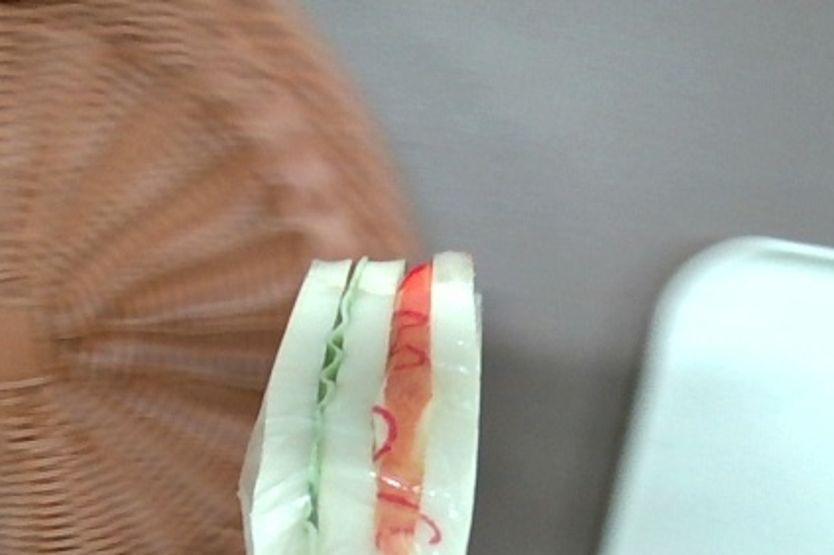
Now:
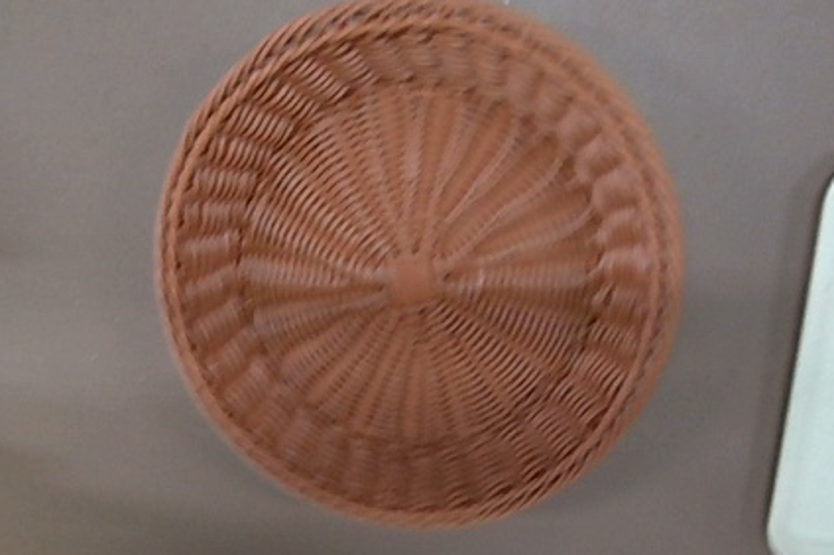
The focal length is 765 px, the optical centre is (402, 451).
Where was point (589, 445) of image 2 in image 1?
out of view
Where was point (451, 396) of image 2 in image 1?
[79, 528]
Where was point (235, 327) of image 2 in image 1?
out of view
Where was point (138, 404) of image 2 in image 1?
out of view
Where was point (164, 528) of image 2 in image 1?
out of view
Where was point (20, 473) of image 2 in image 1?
out of view
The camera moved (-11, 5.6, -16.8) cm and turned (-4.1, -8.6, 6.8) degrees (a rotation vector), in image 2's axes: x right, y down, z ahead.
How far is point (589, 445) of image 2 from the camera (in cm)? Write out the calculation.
Match in image 1: out of view, so can't triangulate
Depth ~ 44.2 cm
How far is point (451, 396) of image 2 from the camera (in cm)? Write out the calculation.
Match in image 1: (79, 528)
Lens distortion: small
With the camera's turn undone = (79, 528) rotated by (4.1, 8.6, -6.8) degrees = (216, 500)
Disparity in x = 216 - 451 = -235 px
Pixels from centre = 216 - 402 = -186 px
Depth = (focal length * move right - pixels from centre * move ahead) / disparity = (765 * (-11) - (-186) * (-16.8)) / (-235) = (-8415 - 3124.8) / (-235) = -11539.8 / (-235) = 49.1 cm
